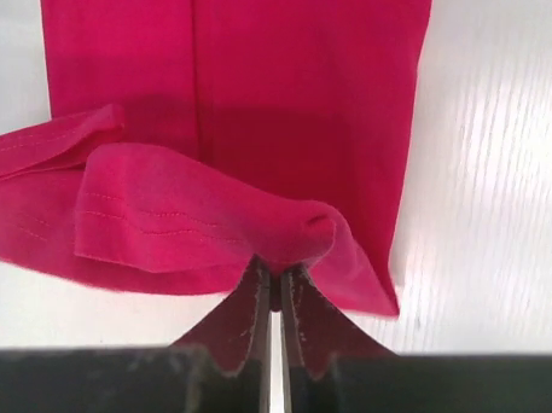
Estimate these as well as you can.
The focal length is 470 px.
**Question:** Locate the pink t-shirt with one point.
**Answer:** (x=291, y=44)

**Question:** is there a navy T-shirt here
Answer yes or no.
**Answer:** no

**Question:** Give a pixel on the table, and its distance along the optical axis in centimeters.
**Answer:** (x=533, y=128), 23.1 centimeters

